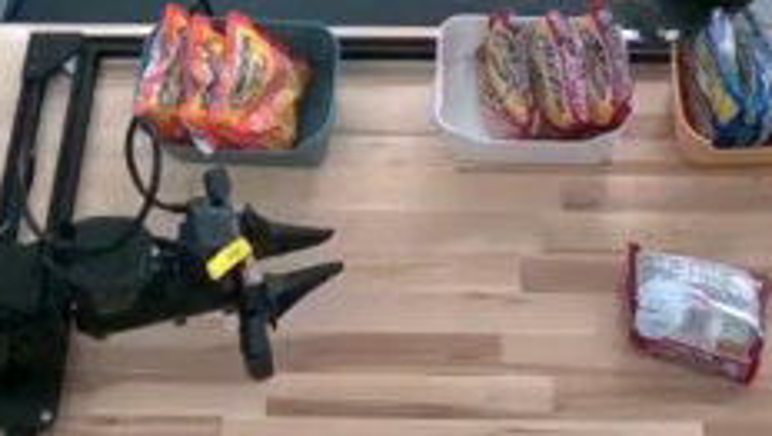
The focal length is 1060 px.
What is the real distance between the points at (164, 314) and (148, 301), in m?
0.019
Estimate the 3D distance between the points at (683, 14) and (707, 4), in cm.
3.2
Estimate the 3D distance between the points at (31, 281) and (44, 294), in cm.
1.5
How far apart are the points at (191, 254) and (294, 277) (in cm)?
9.1
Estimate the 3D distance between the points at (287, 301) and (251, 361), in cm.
8.1
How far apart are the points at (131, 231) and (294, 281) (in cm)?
14.9
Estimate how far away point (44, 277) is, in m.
0.843
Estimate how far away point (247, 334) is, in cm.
83.7
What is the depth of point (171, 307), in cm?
85.8
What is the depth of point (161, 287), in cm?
85.1
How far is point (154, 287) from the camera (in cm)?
85.0
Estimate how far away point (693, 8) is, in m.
0.884
